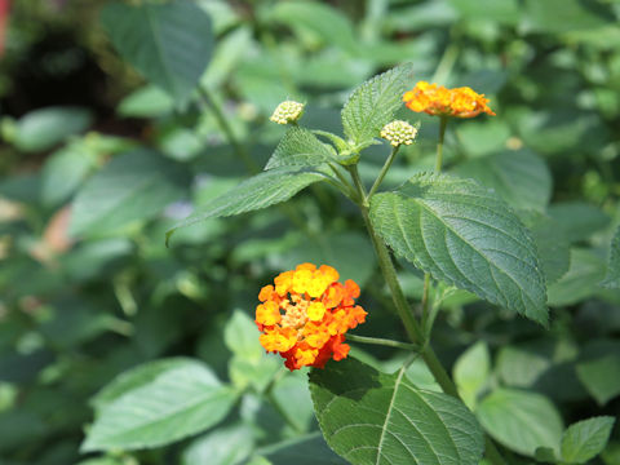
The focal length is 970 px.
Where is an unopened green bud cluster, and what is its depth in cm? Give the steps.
Location: (399, 133)
Endpoints: (381, 132), (416, 134)
Size in the image = √((416 - 381)² + (134 - 132)²) = 35 px
Actual size ≈ 1.1 cm
Depth = focal length · actual size / size in the image = 970 · 1.1 / 35 = 30.5 cm
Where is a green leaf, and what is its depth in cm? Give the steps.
Location: (464, 240)
Endpoints: (377, 194), (545, 296)
Size in the image = √((545 - 377)² + (296 - 194)²) = 197 px
Actual size ≈ 5.9 cm
Depth = focal length · actual size / size in the image = 970 · 5.9 / 197 = 29.1 cm
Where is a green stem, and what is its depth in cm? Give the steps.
Location: (386, 265)
Endpoints: (349, 167), (416, 342)
Size in the image = √((416 - 349)² + (342 - 167)²) = 187 px
Actual size ≈ 6.2 cm
Depth = focal length · actual size / size in the image = 970 · 6.2 / 187 = 32.2 cm
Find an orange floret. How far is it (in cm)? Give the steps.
Location: (308, 315)
Endpoints: (266, 349), (351, 280)
Size in the image = √((351 - 266)² + (349 - 280)²) = 109 px
Actual size ≈ 3.4 cm
Depth = focal length · actual size / size in the image = 970 · 3.4 / 109 = 30.3 cm
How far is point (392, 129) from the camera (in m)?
0.304
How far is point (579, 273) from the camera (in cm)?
42.6
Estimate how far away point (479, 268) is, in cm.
28.6
